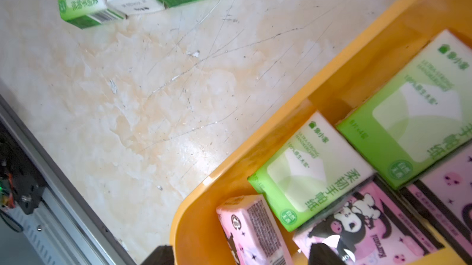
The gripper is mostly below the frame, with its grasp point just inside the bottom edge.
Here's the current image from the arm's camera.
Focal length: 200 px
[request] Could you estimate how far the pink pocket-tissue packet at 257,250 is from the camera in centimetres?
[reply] approximately 14.1 centimetres
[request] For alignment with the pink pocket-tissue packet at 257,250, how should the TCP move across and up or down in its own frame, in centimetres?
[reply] right: 1.3 centimetres, down: 3.5 centimetres
